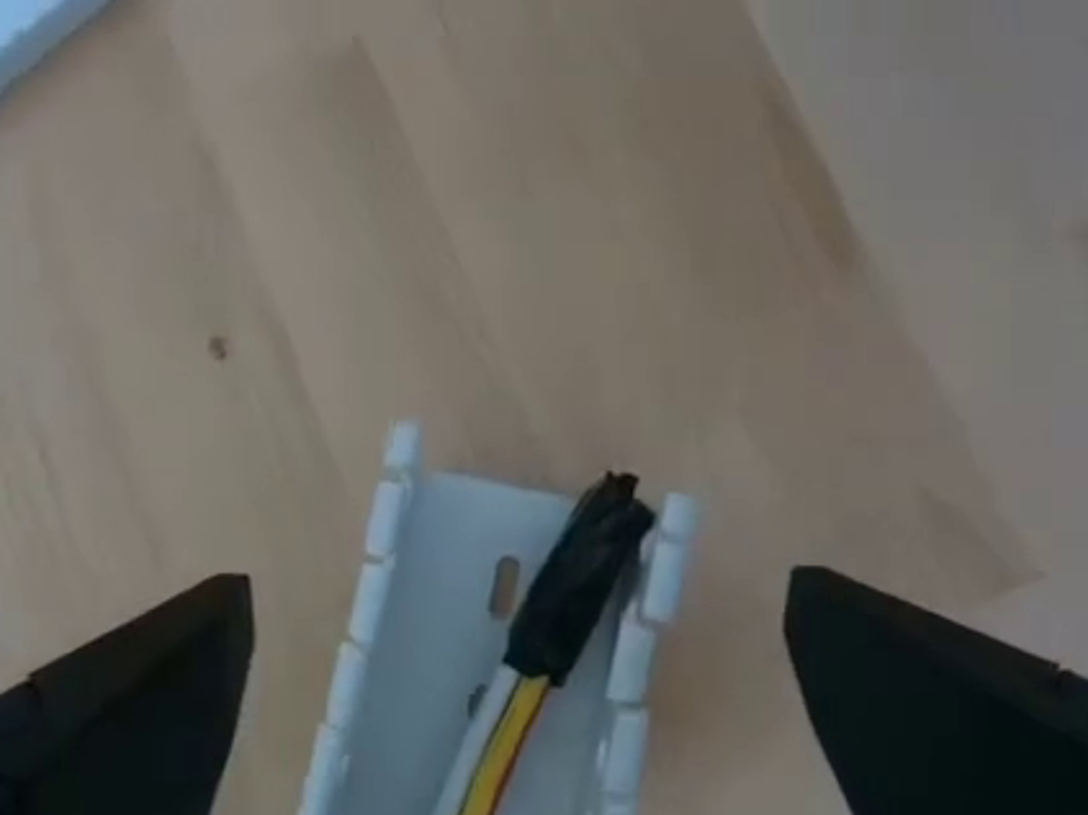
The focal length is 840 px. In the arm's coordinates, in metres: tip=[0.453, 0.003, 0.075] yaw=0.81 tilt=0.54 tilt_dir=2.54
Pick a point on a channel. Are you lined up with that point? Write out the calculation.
Channel: pixel (412, 636)
Going straight down, the gripper lands at: (520, 613)
Error right in the picture ≈ -0.023 m
Error up in the picture ≈ -0.004 m
Picture right, in the arm's axes = (cos(yaw), sin(yaw)) = (cos(0.81), sin(0.81)) = (0.689, 0.724)
Picture up, in the arm's axes = (-sin(yaw), cos(yaw)) = (-0.724, 0.689)
Move = error right × picture right + error up × picture up = -0.023 × (0.689, 0.724) + (-0.004) × (-0.724, 0.689) = (-0.013, -0.019) m
New position = tip + move = (0.453, 0.003) + (-0.013, -0.019) = (0.440, -0.016) m
Distance to move = √((-0.013)² + (-0.019)²) = 0.023 m
Lined up (within 0.02 m)? 0.023 ≥ 0.02, so no
